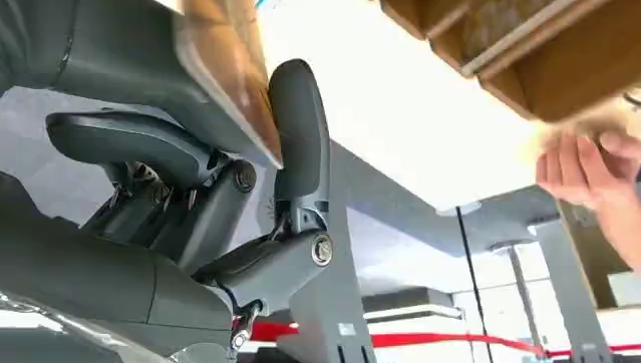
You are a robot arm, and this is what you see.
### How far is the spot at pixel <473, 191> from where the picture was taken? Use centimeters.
60.1

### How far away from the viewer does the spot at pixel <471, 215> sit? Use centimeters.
287.6

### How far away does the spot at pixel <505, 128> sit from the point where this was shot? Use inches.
17.8

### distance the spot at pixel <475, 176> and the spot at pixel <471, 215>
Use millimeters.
2451

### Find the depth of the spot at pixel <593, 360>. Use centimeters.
277.0

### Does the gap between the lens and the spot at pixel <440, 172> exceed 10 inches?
Yes.

